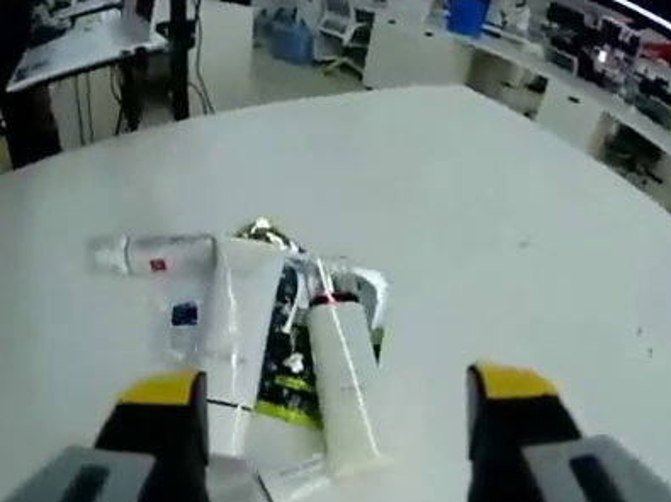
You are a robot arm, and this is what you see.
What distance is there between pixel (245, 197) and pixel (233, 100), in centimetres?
approximately 191.2 centimetres
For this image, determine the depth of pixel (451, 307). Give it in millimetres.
approximately 318 millimetres
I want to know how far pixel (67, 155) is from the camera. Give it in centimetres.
approximately 40.1 centimetres
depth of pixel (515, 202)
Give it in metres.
approximately 0.475 metres
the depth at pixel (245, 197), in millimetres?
approximately 393 millimetres
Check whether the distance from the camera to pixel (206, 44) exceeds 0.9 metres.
yes
